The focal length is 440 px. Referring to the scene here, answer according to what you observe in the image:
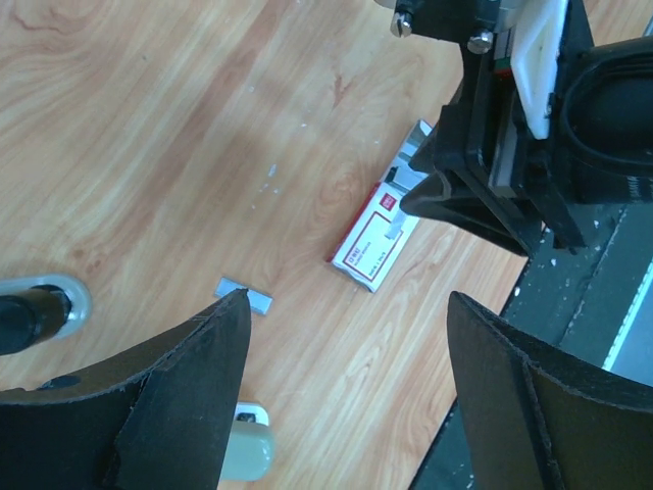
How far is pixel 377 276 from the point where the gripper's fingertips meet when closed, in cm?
15.9

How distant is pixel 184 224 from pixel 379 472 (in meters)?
0.23

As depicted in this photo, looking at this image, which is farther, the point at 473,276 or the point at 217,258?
the point at 473,276

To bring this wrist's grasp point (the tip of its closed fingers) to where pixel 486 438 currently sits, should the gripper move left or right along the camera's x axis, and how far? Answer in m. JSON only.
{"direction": "right", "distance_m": 0.031}

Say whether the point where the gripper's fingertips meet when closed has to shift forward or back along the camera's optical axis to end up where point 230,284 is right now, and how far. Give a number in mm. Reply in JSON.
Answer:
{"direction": "forward", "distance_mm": 140}

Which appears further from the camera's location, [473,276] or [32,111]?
[473,276]

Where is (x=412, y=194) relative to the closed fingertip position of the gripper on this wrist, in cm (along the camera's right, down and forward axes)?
(3.8, -4.5, 8.0)

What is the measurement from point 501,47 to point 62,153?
0.24m

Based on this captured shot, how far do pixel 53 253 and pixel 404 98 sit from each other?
0.25 m

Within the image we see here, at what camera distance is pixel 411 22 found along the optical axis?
116mm

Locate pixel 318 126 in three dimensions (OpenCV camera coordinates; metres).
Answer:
(-0.005, -0.081, 0.303)

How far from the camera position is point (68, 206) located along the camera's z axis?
26.3cm

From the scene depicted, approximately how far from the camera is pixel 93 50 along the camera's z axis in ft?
0.87

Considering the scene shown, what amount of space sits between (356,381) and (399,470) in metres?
0.08

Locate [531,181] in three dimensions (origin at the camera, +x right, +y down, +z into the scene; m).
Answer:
(0.066, -0.021, 0.138)

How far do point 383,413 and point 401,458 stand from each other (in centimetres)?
4.0

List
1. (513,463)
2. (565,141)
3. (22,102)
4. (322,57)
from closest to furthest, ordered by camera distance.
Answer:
(513,463)
(565,141)
(22,102)
(322,57)

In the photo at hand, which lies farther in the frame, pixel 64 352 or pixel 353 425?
pixel 353 425

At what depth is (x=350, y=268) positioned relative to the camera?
30.0 cm

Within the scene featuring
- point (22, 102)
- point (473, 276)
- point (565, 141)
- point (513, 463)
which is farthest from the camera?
point (473, 276)

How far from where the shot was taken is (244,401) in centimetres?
29.3

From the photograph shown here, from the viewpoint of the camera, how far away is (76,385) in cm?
7.3

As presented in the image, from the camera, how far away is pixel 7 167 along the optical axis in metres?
0.25

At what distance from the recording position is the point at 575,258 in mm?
365

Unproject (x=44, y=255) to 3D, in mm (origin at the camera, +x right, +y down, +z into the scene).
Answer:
(-161, 6, 260)

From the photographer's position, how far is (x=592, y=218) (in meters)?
0.18

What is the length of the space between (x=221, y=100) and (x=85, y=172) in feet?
0.30
